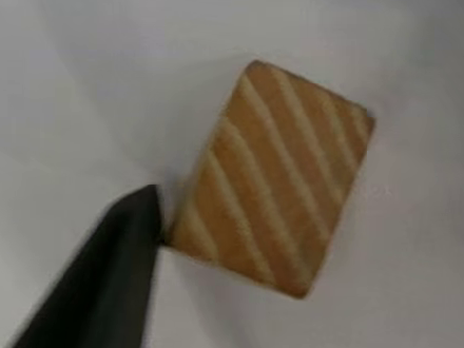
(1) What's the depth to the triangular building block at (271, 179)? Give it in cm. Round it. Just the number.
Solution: 12
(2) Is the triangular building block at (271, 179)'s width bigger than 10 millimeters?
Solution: Yep
